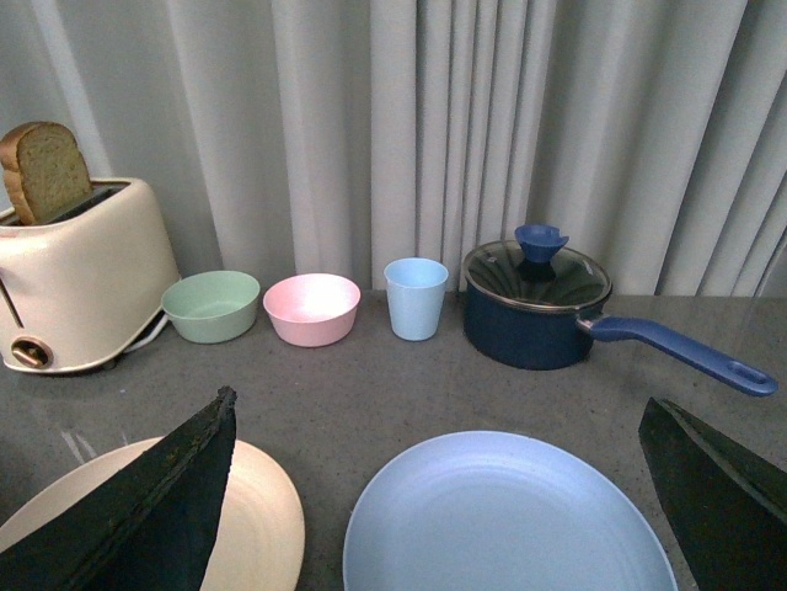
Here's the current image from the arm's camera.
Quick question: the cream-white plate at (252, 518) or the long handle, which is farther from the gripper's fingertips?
long handle

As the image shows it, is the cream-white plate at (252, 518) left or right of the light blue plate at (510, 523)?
left

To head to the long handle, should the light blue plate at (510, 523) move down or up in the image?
up

